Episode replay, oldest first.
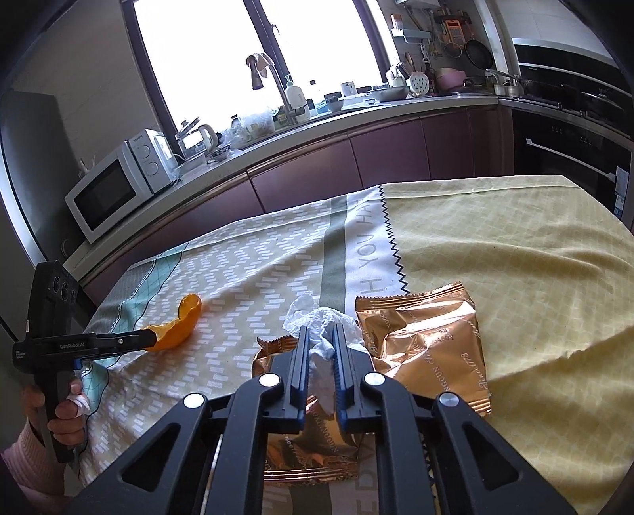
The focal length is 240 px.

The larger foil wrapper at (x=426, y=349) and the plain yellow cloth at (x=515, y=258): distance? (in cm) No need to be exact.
14 cm

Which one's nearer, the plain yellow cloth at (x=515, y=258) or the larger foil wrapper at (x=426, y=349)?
the larger foil wrapper

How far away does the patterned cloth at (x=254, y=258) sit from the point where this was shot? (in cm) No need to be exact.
30 cm

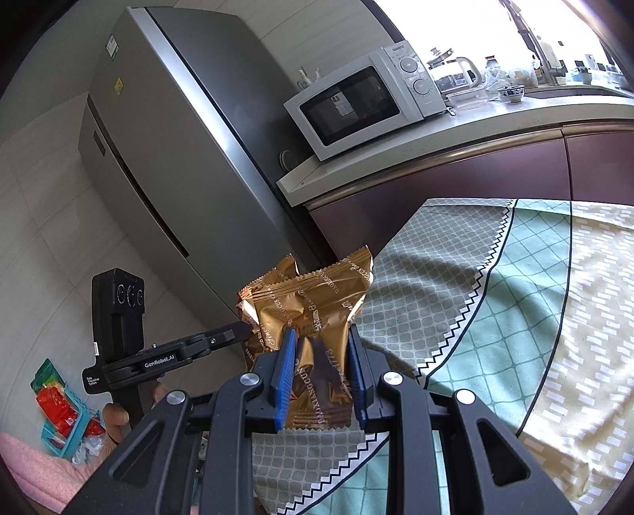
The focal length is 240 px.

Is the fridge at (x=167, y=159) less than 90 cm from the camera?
yes

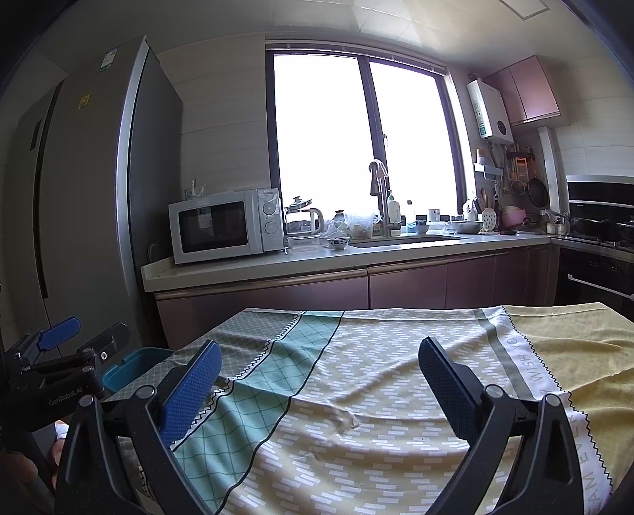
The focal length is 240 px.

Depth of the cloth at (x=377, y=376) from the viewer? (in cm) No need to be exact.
29 cm

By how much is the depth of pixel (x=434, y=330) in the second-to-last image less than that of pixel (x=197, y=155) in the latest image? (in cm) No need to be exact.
91 cm

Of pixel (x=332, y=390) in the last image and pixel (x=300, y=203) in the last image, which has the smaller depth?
pixel (x=332, y=390) in the last image

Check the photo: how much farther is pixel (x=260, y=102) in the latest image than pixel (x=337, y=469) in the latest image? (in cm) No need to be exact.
96 cm

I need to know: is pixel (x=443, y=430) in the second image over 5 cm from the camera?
yes

